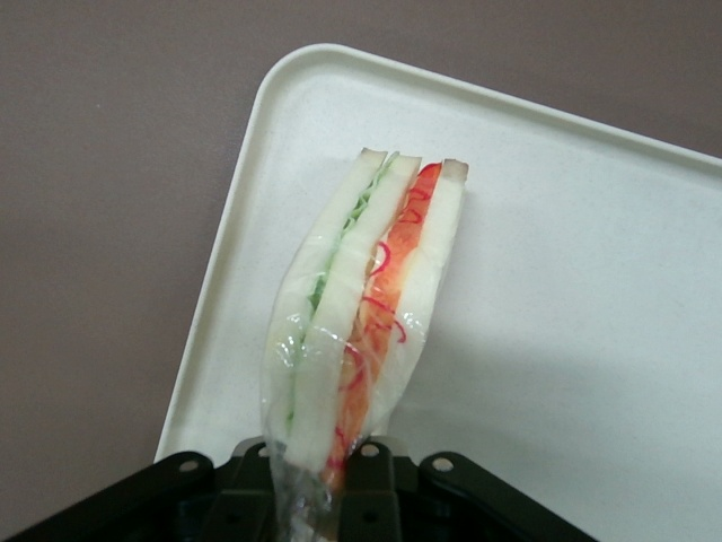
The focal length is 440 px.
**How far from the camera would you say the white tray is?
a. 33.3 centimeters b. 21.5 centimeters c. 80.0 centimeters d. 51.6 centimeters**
b

